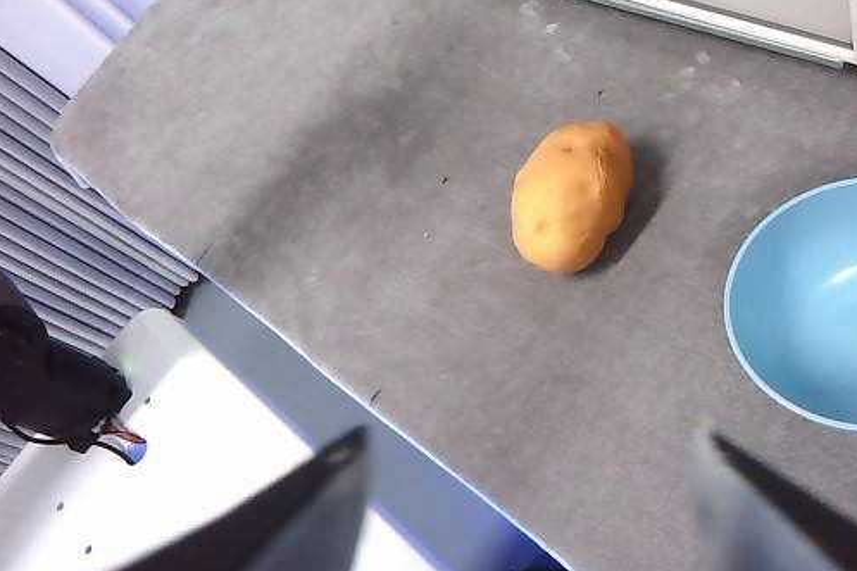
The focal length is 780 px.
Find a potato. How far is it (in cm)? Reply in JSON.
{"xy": [571, 197], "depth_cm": 42.9}
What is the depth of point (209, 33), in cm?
75.3
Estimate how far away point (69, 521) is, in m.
0.54
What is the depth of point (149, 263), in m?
1.57
